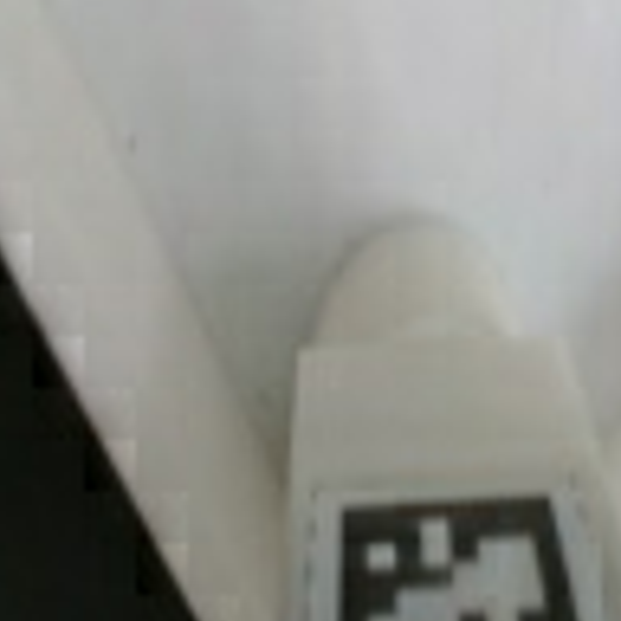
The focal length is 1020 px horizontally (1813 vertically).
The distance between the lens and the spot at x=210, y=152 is 5.5 inches.
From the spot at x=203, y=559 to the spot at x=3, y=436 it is 1.6 inches.
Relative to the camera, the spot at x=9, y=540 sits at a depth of 5.9 inches.
